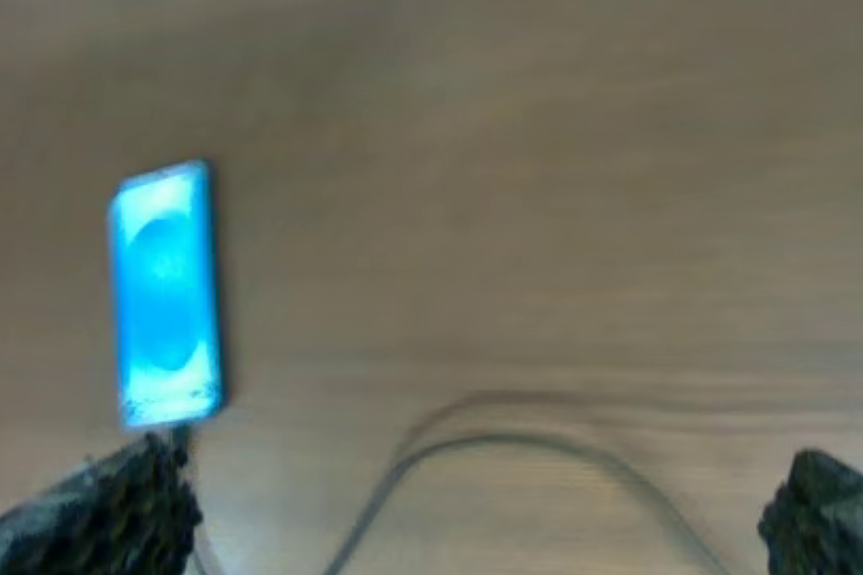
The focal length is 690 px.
### Say how far the tool tip is from the phone at (163, 205). A rough figure will do. Reply in plain English.
The distance separating the phone at (163, 205) from the fingertips is 416 mm.

